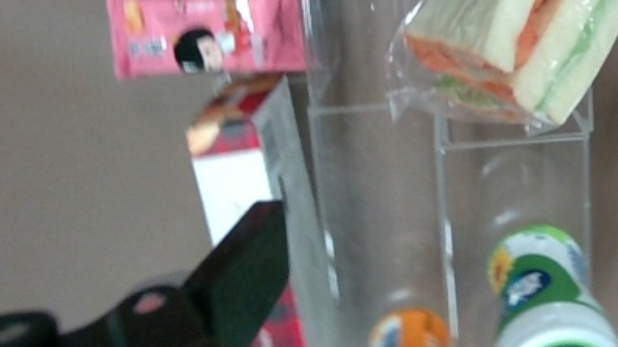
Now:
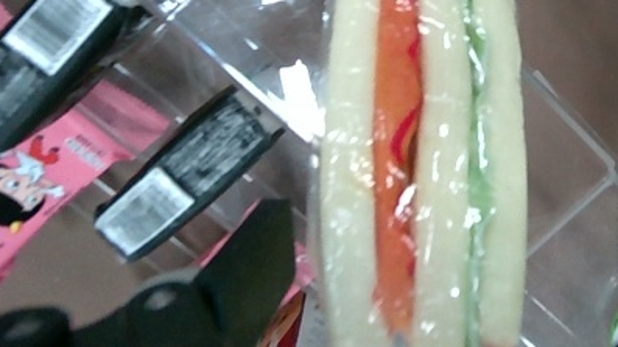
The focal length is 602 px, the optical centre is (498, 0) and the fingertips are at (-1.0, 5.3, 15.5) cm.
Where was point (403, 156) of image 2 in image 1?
out of view
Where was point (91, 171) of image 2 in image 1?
out of view
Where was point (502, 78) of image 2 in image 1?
out of view
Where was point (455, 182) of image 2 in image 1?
[582, 17]
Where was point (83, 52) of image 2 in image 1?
out of view
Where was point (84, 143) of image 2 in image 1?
out of view
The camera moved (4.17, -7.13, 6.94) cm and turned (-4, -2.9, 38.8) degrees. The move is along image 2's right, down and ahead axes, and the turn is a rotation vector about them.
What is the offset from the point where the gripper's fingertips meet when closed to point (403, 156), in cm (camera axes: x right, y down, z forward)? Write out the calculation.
In image 1: out of view, so can't triangulate
Depth ≈ 14.4 cm
Right of the camera = (x - centre x) × depth / focal length = (403 - 498) × 14.4 / 602 = -2.3 cm
Down from the camera = (y - centre y) × depth / focal length = (156 - 0) × 14.4 / 602 = 3.7 cm
Offset = (right, down, depth) - fingertips = (-2.3, 3.7, 14.4) - (-1.0, 5.3, 15.5) = (-1.3, -1.6, -1.1) cm
Would closing now pinch that exact spot? maybe
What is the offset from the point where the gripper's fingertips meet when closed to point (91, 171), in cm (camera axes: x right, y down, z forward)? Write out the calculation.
In image 1: out of view, so can't triangulate
Depth ≈ 29.3 cm
Right of the camera ≈ -20.1 cm
Down from the camera ≈ 8.5 cm
Offset = (right, down, depth) - fingertips = (-20.1, 8.5, 29.3) - (-1.0, 5.3, 15.5) = (-19.1, 3.2, 13.8) cm
Would closing now pinch that exact spot? no
